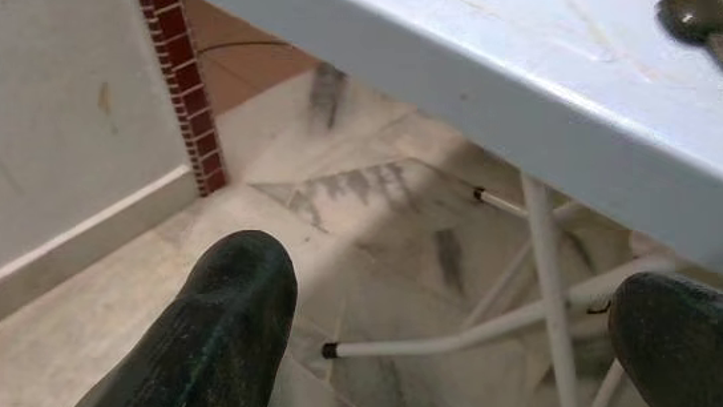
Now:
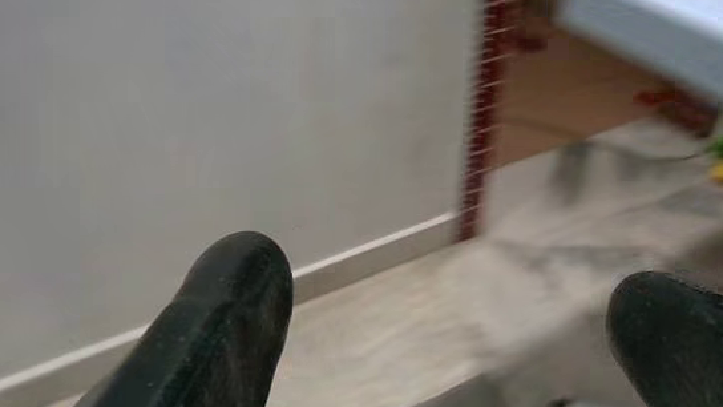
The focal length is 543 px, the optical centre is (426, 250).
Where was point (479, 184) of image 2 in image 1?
[208, 125]
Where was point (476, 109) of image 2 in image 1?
[157, 43]
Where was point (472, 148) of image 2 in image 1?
[174, 89]
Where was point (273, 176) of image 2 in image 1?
out of view
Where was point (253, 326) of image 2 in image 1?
on the gripper
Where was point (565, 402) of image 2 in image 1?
[338, 342]
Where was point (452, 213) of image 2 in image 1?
[187, 165]
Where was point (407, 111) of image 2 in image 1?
[64, 56]
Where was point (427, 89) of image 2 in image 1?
[82, 25]
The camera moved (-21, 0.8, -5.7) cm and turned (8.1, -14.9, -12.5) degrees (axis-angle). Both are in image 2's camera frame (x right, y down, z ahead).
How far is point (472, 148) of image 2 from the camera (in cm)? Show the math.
Same point in image 1: (174, 89)
Lens distortion: small
Corrected for the turn = (174, 89) rotated by (-8.1, 14.9, 12.5) degrees = (363, 147)
Shift in x = 363 - 472 = -109 px
Pixels from centre = 363 - 426 = -63 px
Depth = (focal length * move right - pixels from centre * move ahead) / shift = (543 * (-21) - (-63) * (-5.7)) / (-109) = (-11403 - 359.1) / (-109) = -11762.1 / (-109) = 107.9 cm
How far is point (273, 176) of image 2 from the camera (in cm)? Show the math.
Same point in image 1: out of view, so can't triangulate
Estimated depth: about 91.3 cm
